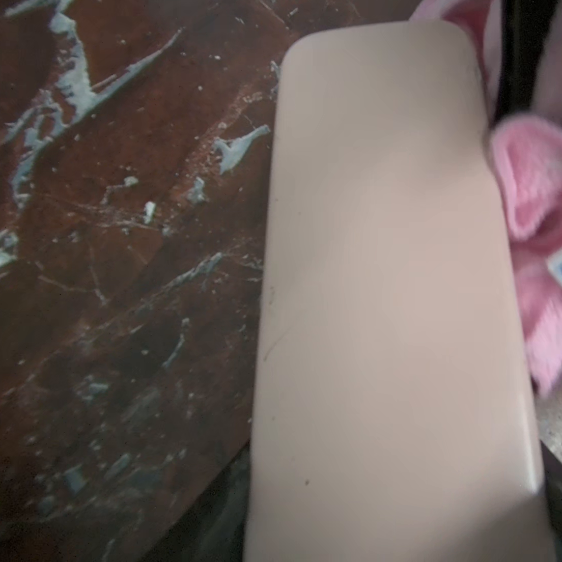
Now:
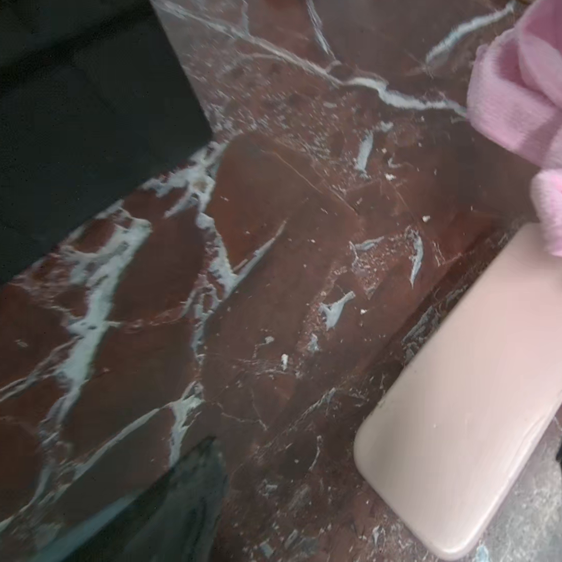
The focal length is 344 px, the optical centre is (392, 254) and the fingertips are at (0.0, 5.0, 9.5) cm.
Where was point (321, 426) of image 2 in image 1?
[192, 305]
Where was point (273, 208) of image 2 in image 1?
[165, 14]
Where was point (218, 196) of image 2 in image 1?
out of view
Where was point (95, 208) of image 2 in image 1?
out of view
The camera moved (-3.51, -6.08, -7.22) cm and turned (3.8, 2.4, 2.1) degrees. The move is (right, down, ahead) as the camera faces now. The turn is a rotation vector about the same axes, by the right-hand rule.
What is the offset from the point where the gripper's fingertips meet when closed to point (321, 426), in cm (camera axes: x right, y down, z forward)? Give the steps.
Same point in image 1: (192, 305)
Lens distortion: small
With the camera's turn undone = (192, 305) rotated by (-3.8, -2.4, -2.1) degrees = (172, 338)
Shift in x = 172 − 321 = -149 px
Pixels from centre = 172 − 392 = -220 px
Depth = (focal length × move right − pixels from centre × move ahead) ÷ shift = (344 × (-3.51) − (-220) × (-7.22)) ÷ (-149) = (-1207.44 − 1588.4) ÷ (-149) = -2795.84 ÷ (-149) = 18.8 cm
Right of the camera ≈ -3.8 cm
Down from the camera ≈ 8.8 cm
From the fingertips = (right, down, depth) − fingertips = (-3.8, 8.8, 18.8) − (0.0, 5.0, 9.5) = (-3.8, 3.8, 9.3) cm
Between the fingers? no
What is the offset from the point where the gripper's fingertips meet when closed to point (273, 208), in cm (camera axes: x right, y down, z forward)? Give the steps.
Same point in image 1: (165, 14)
Lens distortion: small
With the camera's turn undone = (165, 14) rotated by (-3.8, -2.4, -2.1) degrees = (146, 49)
Shift in y = 49 − 208 = -159 px
Pixels from centre = 49 − 254 = -205 px
Depth = (focal length × move down − pixels from centre × move ahead) ÷ shift = (344 × (-6.08) − (-205) × (-7.22)) ÷ (-159) = (-2091.52 − 1480.1) ÷ (-159) = -3571.62 ÷ (-159) = 22.5 cm
Right of the camera ≈ -7.8 cm
Down from the camera ≈ -2.8 cm
From the fingertips = (right, down, depth) − fingertips = (-7.8, -2.8, 22.5) − (0.0, 5.0, 9.5) = (-7.8, -7.8, 13.0) cm
Between the fingers? no
